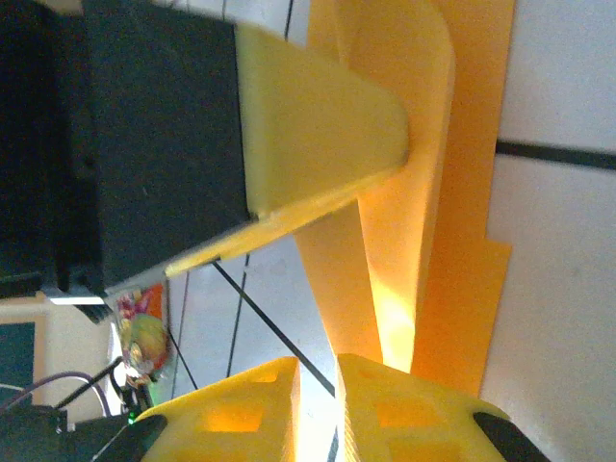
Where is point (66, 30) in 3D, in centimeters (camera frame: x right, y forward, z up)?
(-5.2, 8.1, 4.4)

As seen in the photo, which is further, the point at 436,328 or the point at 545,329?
the point at 436,328

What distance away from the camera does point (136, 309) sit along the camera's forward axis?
34.9cm

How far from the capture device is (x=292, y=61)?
0.069 meters

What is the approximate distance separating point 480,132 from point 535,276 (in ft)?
0.131

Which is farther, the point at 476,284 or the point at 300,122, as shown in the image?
the point at 476,284

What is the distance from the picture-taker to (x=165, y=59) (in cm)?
7.0

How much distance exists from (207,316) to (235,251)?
0.593 ft

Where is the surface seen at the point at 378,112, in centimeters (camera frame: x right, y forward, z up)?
(1.5, 8.2, 2.7)

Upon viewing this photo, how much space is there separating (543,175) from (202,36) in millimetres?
80

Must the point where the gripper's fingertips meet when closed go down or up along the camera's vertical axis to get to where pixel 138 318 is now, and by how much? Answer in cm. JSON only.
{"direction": "down", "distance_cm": 4.1}

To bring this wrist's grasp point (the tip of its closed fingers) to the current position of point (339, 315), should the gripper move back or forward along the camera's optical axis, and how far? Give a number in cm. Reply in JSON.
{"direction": "forward", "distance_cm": 5.4}

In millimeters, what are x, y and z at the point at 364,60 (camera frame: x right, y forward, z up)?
(19, 125, 58)

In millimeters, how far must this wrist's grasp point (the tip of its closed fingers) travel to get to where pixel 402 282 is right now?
36

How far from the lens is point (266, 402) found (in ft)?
0.223

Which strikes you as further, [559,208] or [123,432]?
[559,208]

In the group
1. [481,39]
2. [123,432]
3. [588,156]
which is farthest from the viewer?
[481,39]

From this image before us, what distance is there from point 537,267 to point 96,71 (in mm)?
104

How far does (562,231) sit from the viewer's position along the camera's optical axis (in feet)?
0.277

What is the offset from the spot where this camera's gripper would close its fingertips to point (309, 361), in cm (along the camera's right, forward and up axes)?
(-0.1, 7.1, -2.0)

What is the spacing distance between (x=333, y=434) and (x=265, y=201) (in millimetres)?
118

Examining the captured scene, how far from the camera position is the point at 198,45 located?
2.68 inches

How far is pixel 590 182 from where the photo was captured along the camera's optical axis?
80 mm

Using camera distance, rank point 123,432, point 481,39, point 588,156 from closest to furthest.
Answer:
1. point 123,432
2. point 588,156
3. point 481,39

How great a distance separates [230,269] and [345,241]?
4.46 inches

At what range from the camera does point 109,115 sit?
2.88 inches

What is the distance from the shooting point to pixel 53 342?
2.045 feet
